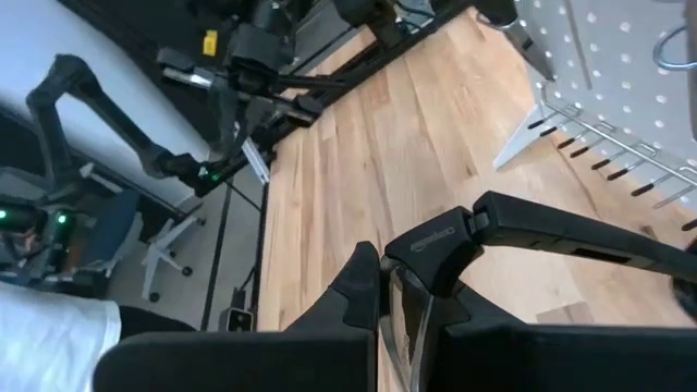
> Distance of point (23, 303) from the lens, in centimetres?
64.6 cm
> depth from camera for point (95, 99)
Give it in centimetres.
72.1 cm
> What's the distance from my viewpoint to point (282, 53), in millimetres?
371 mm
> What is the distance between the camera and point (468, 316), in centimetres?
6.2 cm
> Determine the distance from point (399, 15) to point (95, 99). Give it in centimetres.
63.6 cm
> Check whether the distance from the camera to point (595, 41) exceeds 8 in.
yes
